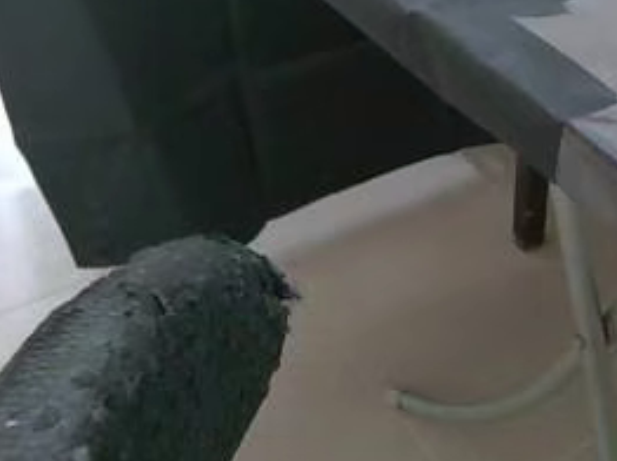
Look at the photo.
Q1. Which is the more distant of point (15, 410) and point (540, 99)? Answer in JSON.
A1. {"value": "point (540, 99)"}

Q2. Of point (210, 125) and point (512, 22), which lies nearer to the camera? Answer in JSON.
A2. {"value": "point (512, 22)"}

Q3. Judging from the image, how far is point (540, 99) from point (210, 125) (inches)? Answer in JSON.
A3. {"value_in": 28.4}

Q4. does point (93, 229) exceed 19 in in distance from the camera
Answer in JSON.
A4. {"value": true}

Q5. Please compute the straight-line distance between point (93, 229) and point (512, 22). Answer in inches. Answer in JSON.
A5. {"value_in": 30.1}

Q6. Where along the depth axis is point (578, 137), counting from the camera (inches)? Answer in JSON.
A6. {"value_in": 7.9}

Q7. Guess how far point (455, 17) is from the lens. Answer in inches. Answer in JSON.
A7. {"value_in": 9.7}

